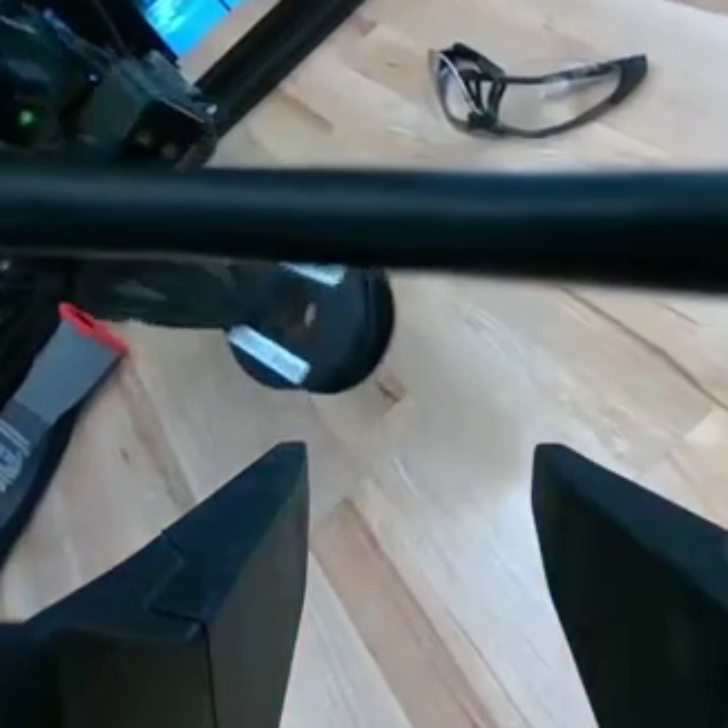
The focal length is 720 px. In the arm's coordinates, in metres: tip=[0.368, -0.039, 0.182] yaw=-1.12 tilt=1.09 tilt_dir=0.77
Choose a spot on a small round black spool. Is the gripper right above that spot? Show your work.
Small round black spool: at (336, 333)
Going straight down, the gripper lands at: (679, 699)
Error right in the picture ≈ -0.085 m
Error up in the picture ≈ 0.131 m
Picture right, in the arm's axes = (cos(yaw), sin(yaw)) = (cos(-1.12), sin(-1.12)) = (0.436, -0.900)
Picture up, in the arm's axes = (-sin(yaw), cos(yaw)) = (0.900, 0.436)
Move = error right · picture right + error up · picture up = -0.085 · (0.436, -0.900) + 0.131 · (0.900, 0.436) = (0.081, 0.134) m
New position = tip + move = (0.368, -0.039) + (0.081, 0.134) = (0.449, 0.095) m
Length of the move = √(0.081² + 0.134²) = 0.157 m
Lined up (within 0.02 m)? 0.157 ≥ 0.02, so no
